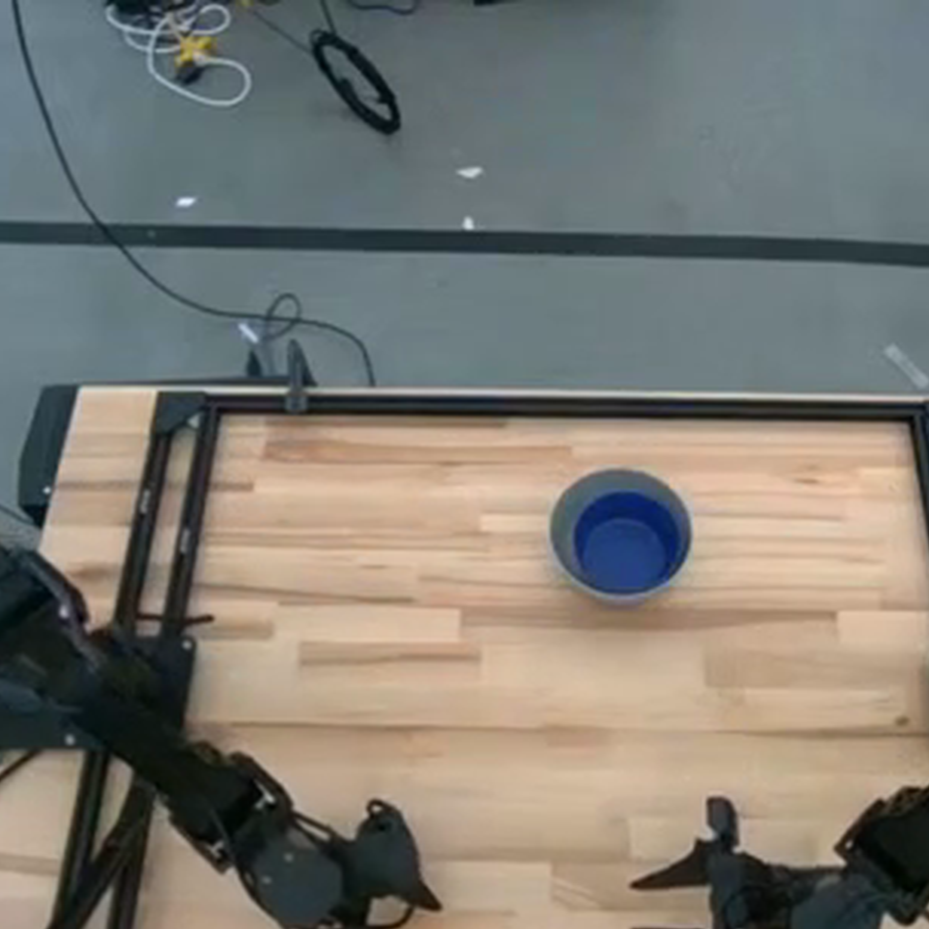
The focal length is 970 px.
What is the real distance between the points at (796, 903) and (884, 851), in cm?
8.5
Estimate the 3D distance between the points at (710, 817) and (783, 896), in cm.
9.1
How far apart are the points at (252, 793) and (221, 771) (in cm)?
3.9
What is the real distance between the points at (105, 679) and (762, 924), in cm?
53.1
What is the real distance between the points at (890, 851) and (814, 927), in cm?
10.5
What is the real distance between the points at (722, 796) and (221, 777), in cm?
43.3
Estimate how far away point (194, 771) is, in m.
0.776
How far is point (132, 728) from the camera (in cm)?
72.0
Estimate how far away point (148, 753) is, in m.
0.738
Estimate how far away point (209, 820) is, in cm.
79.7
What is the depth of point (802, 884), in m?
0.820
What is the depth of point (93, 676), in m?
0.680
